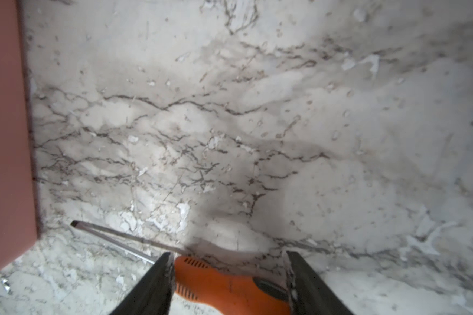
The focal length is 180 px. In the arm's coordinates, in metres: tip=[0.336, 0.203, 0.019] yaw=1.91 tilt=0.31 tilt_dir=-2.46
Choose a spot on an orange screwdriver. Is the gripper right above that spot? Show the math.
Orange screwdriver: pixel (250, 300)
Where the gripper would land: (228, 250)
Offset right in the picture ≈ 0.013 m
Offset up in the picture ≈ -0.008 m
Picture right, in the arm's axes = (cos(yaw), sin(yaw)) = (cos(1.91), sin(1.91)) = (-0.333, 0.943)
Picture up, in the arm's axes = (-sin(yaw), cos(yaw)) = (-0.943, -0.333)
Move = offset right × picture right + offset up × picture up = 0.013 × (-0.333, 0.943) + (-0.008) × (-0.943, -0.333) = (0.003, 0.015) m
Target = tip + move = (0.336, 0.203) + (0.003, 0.015) = (0.339, 0.218) m
Length of the move = √(0.003² + 0.015²) = 0.015 m
Lined up (within 0.02 m)? 0.015 < 0.02, so yes
